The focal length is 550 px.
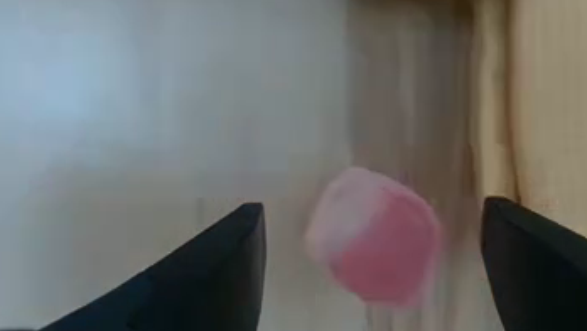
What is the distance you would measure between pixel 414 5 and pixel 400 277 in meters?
0.067

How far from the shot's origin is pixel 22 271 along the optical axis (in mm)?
134

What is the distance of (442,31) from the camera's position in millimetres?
137

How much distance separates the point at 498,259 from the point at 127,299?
64 millimetres

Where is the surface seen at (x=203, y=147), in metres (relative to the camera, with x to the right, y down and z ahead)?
(-0.022, -0.005, 0.134)

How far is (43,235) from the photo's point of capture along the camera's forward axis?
0.133m

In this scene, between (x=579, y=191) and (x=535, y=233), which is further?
(x=579, y=191)

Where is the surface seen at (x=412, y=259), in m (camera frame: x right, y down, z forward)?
(0.025, 0.020, 0.117)

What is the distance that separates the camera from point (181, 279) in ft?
0.244

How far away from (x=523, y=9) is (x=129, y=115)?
9.7 cm

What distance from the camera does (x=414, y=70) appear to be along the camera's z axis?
0.449ft

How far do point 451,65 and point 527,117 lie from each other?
2.4 cm

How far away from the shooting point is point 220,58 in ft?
0.435

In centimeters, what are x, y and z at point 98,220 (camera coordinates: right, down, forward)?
(-4.6, 1.3, 13.4)

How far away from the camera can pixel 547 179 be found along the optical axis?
0.126 m

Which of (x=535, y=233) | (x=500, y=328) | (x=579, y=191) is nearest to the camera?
(x=535, y=233)

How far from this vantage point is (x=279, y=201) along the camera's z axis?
0.451ft

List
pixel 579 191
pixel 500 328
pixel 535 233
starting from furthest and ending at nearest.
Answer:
pixel 500 328, pixel 579 191, pixel 535 233

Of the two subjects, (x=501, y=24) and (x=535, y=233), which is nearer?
(x=535, y=233)

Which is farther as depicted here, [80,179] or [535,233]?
[80,179]

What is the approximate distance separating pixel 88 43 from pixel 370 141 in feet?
0.236

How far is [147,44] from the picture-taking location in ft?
0.429

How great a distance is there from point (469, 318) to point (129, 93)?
0.342 feet
